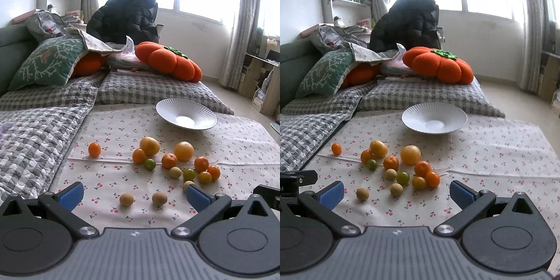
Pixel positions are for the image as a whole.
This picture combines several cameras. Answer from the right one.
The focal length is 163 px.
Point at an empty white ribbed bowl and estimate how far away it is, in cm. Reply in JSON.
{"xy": [434, 118], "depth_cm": 56.2}
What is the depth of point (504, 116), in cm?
55.5
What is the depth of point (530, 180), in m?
0.305
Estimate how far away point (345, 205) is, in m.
0.324
